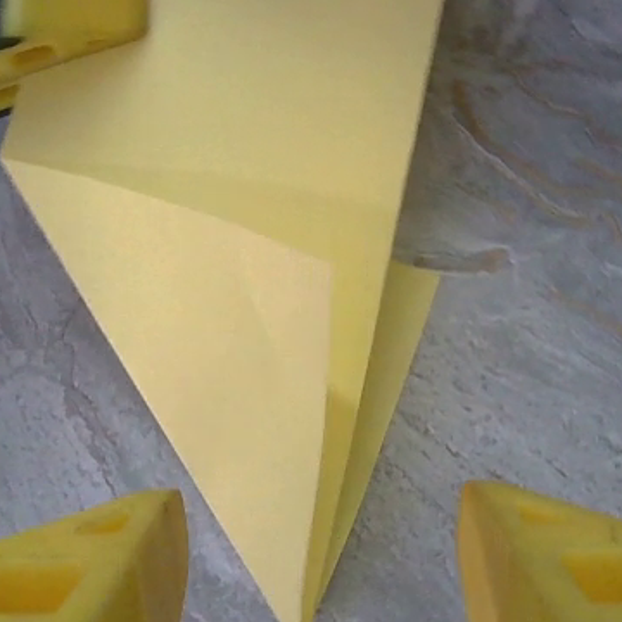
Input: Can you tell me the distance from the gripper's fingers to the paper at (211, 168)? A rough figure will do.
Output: 0.10m, roughly.
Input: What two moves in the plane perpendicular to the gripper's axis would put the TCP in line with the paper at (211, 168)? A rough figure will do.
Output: Shift 0.03m left and 0.02m up.
